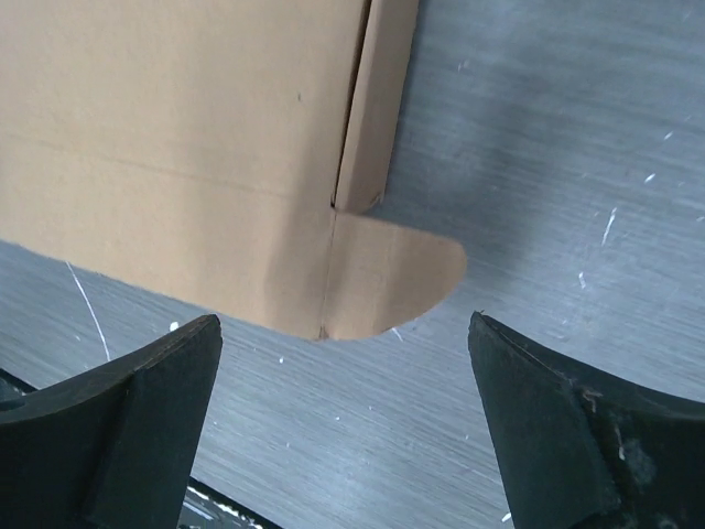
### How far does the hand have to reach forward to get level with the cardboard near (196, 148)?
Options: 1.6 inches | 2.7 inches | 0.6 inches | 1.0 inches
2.7 inches

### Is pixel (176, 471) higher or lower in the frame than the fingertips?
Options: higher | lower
lower

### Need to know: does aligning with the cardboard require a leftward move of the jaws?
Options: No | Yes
Yes

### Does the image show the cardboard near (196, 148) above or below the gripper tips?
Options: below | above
above

